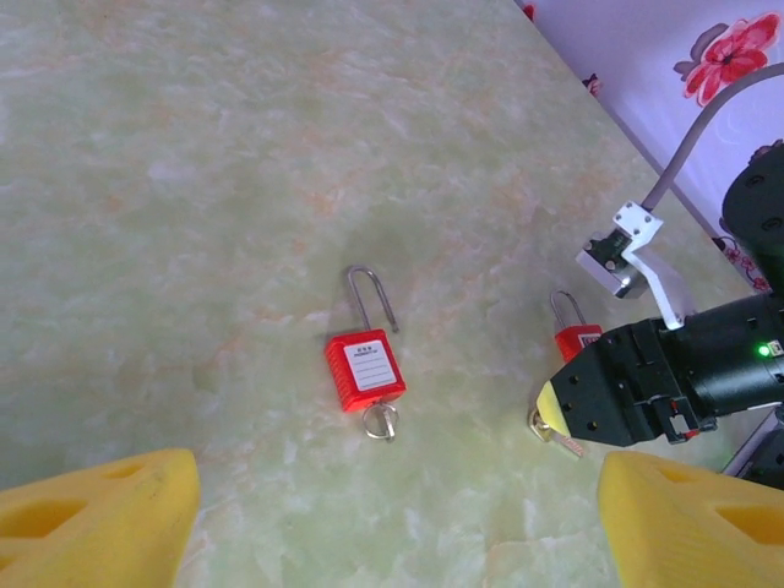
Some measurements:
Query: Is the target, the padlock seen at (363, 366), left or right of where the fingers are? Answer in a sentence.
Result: To center on the padlock seen at (363, 366), the arm must translate left.
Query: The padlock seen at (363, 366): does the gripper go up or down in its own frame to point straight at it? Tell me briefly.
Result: Move down.
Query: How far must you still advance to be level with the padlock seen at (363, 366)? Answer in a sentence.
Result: In the gripper's forward direction, the gap from the tips to the padlock seen at (363, 366) measures 17.2 cm.
